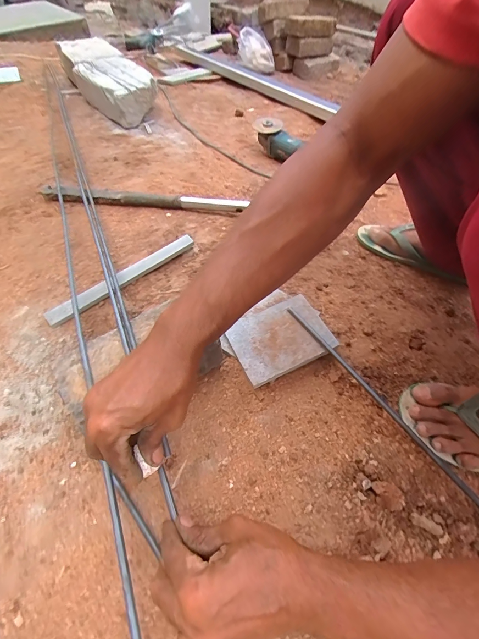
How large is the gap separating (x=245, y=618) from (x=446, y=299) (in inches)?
22.63

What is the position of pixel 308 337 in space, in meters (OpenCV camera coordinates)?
(0.111, 0.029, 0.499)

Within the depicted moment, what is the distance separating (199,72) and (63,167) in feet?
3.008

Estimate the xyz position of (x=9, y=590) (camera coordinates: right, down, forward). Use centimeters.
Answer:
(-24.2, 28.4, 32.6)

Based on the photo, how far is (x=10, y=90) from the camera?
1.259 meters

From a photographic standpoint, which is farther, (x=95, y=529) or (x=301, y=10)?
(x=301, y=10)

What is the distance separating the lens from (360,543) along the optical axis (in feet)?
1.141

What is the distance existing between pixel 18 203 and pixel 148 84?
0.627 m

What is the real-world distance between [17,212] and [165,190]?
0.338 metres

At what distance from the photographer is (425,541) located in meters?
0.348

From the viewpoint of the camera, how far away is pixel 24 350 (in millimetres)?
509

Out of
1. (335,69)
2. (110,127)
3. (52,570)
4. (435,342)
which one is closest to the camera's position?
(52,570)

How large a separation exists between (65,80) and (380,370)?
5.633 ft

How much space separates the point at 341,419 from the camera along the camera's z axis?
0.445 meters

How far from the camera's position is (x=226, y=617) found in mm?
217

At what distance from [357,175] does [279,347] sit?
0.273 m

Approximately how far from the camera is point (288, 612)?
0.227 m

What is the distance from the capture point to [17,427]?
1.476 ft

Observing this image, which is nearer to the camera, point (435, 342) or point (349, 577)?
point (349, 577)

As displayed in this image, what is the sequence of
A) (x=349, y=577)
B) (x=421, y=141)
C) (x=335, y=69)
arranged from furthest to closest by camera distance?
(x=335, y=69), (x=421, y=141), (x=349, y=577)

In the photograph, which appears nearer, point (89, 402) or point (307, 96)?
point (89, 402)

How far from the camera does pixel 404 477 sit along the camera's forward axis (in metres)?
0.397

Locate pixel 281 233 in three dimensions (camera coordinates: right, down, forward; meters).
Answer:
(0.037, -0.076, 0.274)
